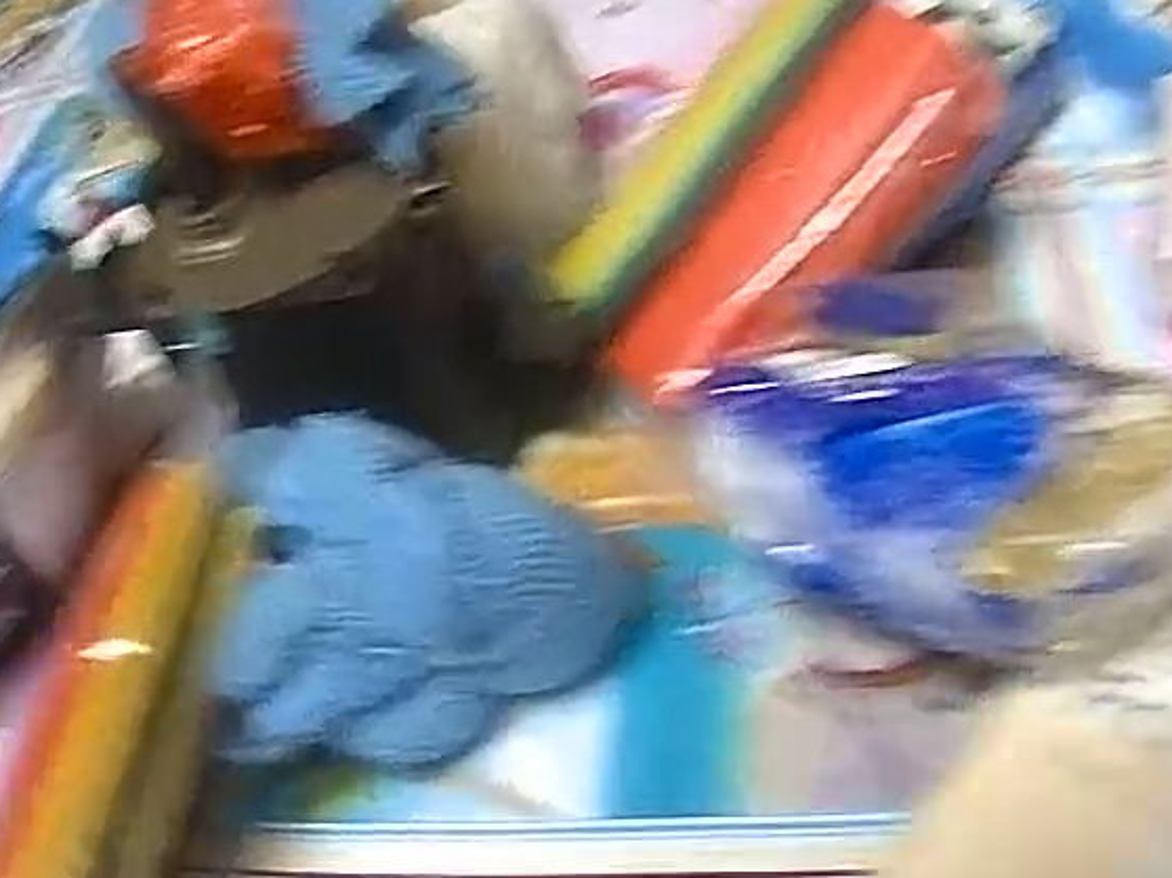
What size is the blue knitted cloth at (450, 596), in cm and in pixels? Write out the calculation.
True size ≈ 5.0 cm
Edges: (246, 585), (637, 606)
Size in the image = √((637 − 246)² + (606 − 585)²) = 392 px
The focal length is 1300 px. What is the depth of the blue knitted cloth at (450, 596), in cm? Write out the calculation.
Depth = focal length × true size ÷ size in the image = 1300 × 5.0 ÷ 392 = 16.6 cm
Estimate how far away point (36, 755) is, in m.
0.148
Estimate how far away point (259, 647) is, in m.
0.156
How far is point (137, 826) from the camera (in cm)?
14.6
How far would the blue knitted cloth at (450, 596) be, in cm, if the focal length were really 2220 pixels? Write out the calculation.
Depth = focal length × true size ÷ size in the image = 2220 × 5.0 ÷ 392 = 28.3 cm
